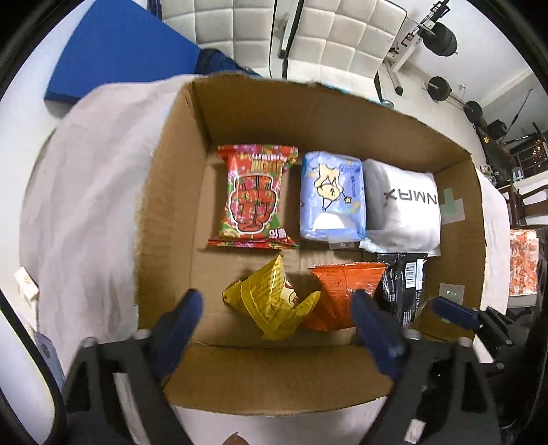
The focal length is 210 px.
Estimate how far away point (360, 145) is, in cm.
21.1
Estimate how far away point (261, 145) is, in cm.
20.5
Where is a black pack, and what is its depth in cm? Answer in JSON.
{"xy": [404, 287], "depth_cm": 20.9}
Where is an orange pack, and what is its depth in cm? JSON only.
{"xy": [339, 291], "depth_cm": 18.4}
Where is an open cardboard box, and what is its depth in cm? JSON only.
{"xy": [172, 191], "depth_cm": 15.1}
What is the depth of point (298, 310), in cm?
17.6
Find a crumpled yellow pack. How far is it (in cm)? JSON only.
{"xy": [271, 301], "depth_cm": 16.8}
